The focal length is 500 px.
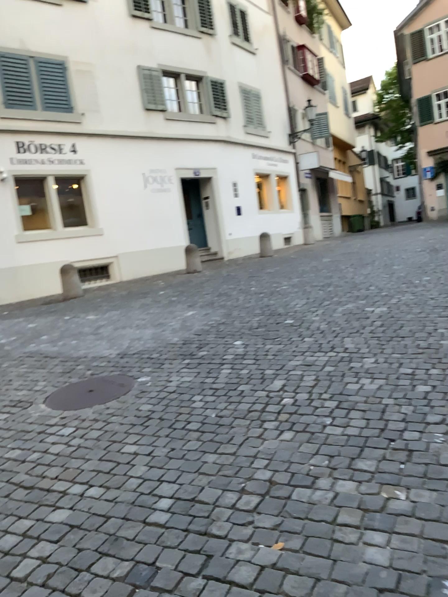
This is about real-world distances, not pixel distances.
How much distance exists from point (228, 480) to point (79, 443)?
3.85 ft

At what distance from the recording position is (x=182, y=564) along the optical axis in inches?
76.2

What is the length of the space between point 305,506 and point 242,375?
6.09ft

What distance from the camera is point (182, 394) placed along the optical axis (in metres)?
3.81

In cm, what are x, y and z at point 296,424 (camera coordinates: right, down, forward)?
(44, 79, 300)

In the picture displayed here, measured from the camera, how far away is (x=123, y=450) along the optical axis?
299 cm

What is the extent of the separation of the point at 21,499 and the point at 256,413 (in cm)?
146

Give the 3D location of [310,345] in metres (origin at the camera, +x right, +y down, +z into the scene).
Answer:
(0.78, 0.48, 4.49)

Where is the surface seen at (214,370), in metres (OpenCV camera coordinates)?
(-0.07, 0.67, 4.24)

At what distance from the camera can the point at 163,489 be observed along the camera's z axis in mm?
2506

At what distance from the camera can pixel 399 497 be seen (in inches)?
84.6

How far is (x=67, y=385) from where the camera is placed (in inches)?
173

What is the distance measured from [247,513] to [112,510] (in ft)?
2.20

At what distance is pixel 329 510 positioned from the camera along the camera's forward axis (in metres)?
2.13

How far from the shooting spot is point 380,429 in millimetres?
2760

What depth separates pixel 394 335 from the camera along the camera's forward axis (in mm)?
4316

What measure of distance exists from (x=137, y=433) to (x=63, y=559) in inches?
44.8
